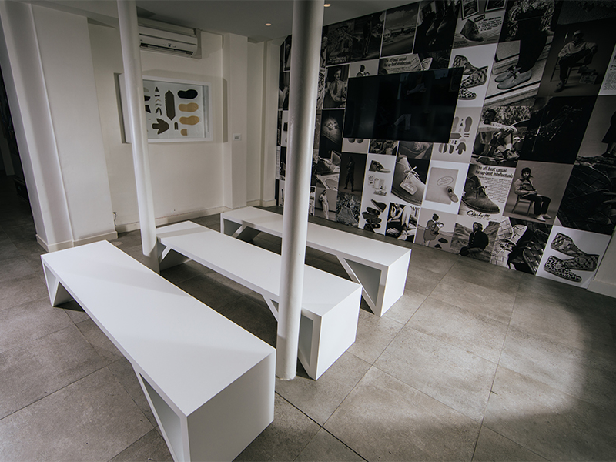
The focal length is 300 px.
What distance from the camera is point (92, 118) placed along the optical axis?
3484 millimetres

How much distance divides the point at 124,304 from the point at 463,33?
4359 millimetres

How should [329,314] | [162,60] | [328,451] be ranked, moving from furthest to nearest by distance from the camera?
[162,60], [329,314], [328,451]

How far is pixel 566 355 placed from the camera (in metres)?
2.34

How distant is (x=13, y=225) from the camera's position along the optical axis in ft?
13.9

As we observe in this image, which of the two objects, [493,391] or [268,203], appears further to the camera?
[268,203]

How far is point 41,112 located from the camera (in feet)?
10.4

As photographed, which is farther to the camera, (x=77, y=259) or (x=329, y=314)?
(x=77, y=259)

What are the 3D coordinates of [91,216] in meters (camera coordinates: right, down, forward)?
(-2.70, -0.18, 3.70)

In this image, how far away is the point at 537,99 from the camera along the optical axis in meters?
3.30

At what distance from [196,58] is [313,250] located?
11.0 ft

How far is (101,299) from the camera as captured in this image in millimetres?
1889

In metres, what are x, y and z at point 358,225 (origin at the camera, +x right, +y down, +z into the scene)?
(0.81, -0.09, 4.94)

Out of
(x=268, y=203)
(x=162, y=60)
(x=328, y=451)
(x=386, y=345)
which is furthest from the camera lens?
(x=268, y=203)

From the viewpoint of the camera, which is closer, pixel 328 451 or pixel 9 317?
pixel 328 451

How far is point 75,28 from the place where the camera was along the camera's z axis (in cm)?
319

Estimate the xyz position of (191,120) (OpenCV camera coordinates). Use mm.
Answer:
(-1812, -1707, 4653)

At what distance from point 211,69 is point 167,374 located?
4.70 meters

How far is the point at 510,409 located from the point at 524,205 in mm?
2541

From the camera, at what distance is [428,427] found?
1.67m

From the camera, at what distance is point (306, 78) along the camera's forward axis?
4.42 ft

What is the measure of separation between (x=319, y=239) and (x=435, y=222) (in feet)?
6.33

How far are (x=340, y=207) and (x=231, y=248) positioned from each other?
265 centimetres
